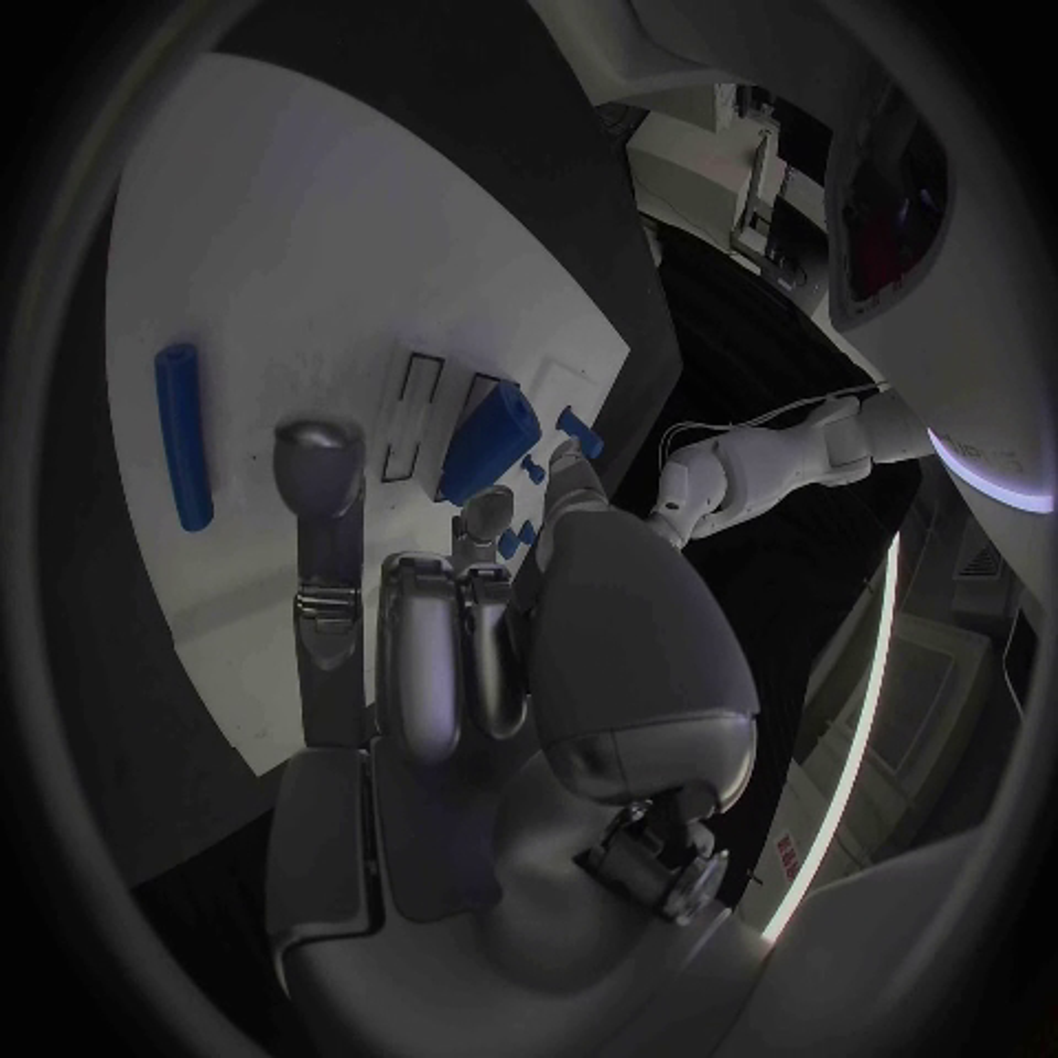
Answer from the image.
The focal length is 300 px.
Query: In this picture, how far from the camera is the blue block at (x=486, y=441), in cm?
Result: It's 15.3 cm away.
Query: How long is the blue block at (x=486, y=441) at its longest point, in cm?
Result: Roughly 6.3 cm.
